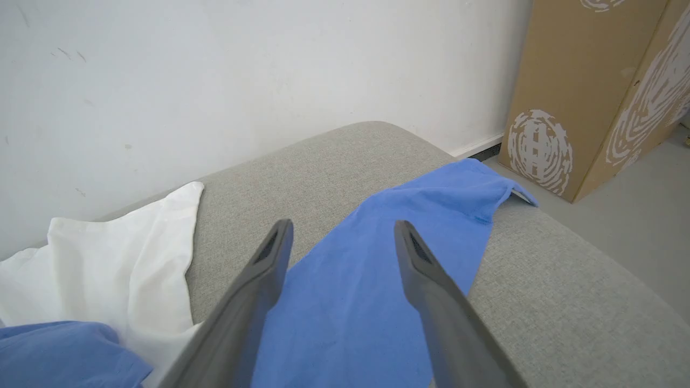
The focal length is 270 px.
the spot at (345, 196) z distance from camera: 12 inches.
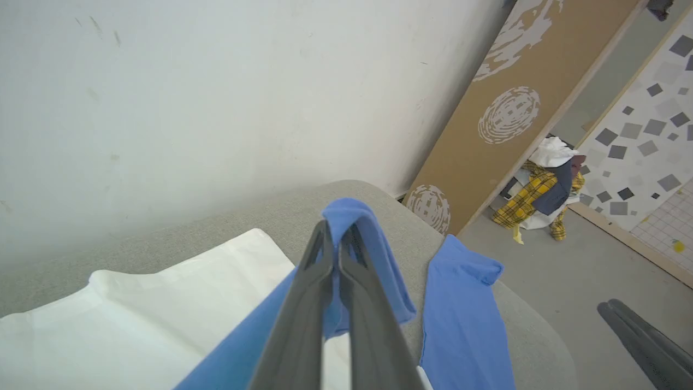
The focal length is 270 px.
the spot at (622, 15) z distance from camera: 21 inches.
